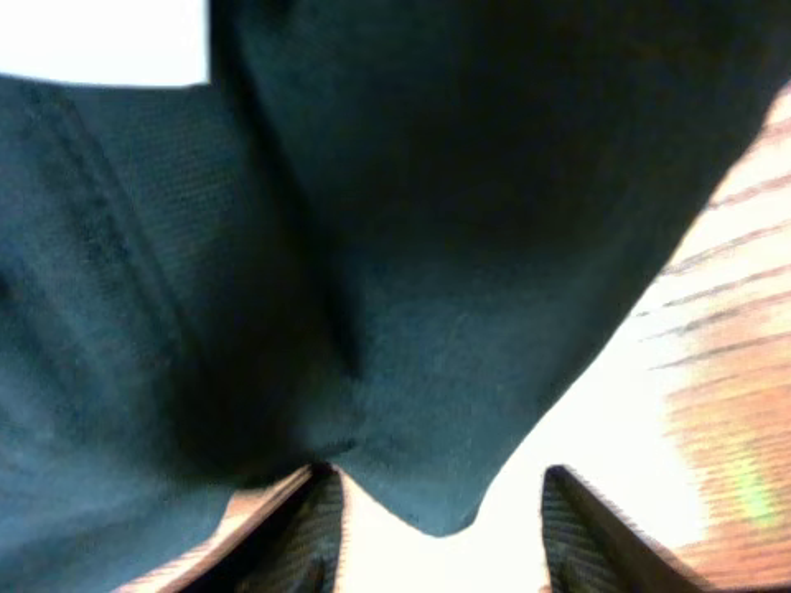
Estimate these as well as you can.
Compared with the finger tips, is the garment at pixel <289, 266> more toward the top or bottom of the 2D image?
top
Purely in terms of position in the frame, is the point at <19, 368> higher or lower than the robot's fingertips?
higher
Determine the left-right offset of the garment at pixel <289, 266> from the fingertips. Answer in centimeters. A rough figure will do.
left by 3 cm
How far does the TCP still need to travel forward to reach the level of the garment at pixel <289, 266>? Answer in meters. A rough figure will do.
0.03 m
